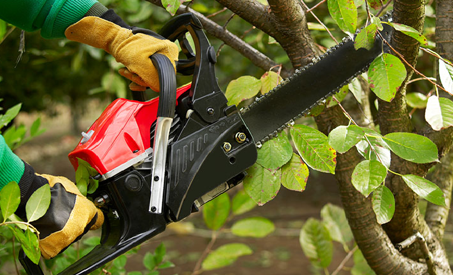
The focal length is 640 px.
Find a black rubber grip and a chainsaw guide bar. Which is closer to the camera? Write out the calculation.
Black rubber grip: pixel (165, 85), depth ≈ 118.0 cm
Chainsaw guide bar: pixel (311, 86), depth ≈ 134.5 cm
Comparison: 118.0 < 134.5
Answer: black rubber grip
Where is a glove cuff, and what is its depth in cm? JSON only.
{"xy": [28, 188], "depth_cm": 114.2}
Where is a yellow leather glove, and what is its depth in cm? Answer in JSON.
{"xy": [123, 47], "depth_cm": 122.4}
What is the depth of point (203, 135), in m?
1.249
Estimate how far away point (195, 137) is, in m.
1.241
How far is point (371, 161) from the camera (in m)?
1.110
